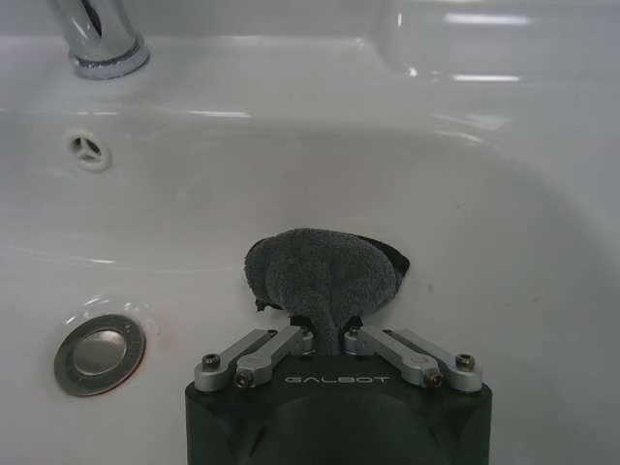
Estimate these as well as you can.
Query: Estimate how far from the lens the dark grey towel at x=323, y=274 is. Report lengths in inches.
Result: Approx. 7in
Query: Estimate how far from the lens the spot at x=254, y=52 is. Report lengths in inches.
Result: Approx. 10in
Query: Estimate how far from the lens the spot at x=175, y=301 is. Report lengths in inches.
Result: Approx. 11in
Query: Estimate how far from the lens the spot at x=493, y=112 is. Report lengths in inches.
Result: Approx. 8in
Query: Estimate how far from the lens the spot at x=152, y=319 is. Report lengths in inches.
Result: Approx. 11in
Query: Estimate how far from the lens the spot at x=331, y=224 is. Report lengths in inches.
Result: Approx. 10in
